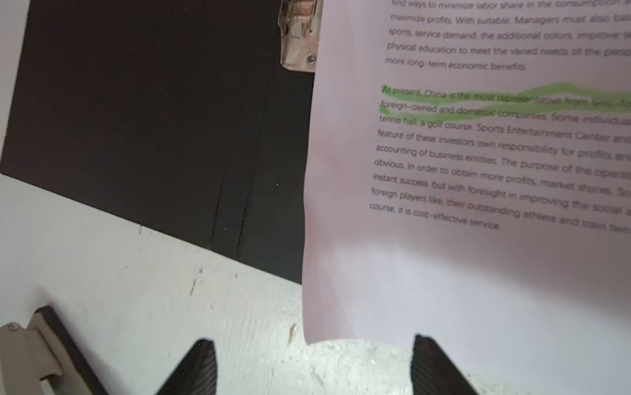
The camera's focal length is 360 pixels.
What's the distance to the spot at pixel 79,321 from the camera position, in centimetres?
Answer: roughly 26.9 centimetres
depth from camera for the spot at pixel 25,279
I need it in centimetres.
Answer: roughly 29.5 centimetres
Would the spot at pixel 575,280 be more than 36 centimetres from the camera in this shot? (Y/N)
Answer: N
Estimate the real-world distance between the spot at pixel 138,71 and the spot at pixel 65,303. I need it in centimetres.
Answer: roughly 16.7 centimetres
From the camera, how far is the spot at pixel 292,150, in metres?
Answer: roughly 0.196 metres
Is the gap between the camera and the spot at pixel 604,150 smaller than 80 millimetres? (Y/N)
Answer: N
